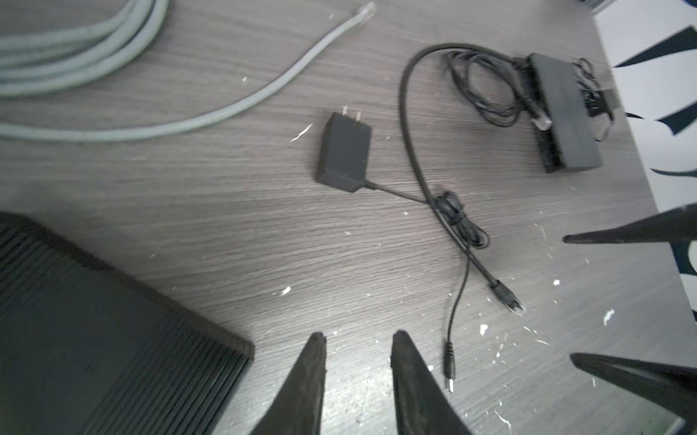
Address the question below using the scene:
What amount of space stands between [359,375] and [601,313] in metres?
0.352

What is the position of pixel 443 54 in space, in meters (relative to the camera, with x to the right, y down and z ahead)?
(0.106, -0.176, 0.299)

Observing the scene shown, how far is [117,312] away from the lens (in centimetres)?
11.7

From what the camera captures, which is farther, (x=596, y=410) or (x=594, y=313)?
(x=594, y=313)

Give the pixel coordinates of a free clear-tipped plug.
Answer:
[509,301]

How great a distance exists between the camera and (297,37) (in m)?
0.219

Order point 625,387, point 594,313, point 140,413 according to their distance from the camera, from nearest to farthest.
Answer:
1. point 140,413
2. point 625,387
3. point 594,313

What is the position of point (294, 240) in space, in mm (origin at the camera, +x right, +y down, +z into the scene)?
(-46, 23, 183)

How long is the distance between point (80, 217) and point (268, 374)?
0.460 feet

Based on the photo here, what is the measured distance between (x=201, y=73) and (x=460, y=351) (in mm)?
304

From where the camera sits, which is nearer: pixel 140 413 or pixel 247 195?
pixel 140 413

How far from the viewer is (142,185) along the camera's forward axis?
15.2 cm

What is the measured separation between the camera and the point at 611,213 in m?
0.391

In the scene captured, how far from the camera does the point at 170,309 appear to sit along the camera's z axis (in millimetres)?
128

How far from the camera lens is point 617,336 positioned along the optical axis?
12.85 inches

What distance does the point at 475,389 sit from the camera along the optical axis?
0.221m

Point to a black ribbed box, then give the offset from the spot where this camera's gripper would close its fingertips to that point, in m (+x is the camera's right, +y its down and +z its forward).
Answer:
(95, 339), offset (-0.120, 0.006, 0.018)

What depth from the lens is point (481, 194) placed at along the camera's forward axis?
10.86 inches

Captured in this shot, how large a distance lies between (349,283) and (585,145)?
0.390 m

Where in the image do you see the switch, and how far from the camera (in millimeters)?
(565, 113), 342 millimeters
